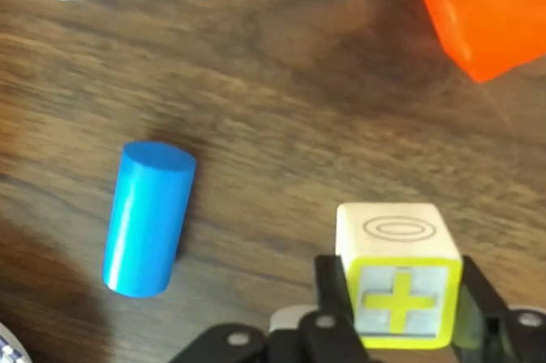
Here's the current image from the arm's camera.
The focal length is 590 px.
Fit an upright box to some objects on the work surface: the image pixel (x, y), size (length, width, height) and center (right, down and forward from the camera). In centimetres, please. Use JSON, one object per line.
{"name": "blue cylinder", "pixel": [155, 180], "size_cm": [6.2, 2.9, 3.0], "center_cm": [-5.1, 1.4, 25.4]}

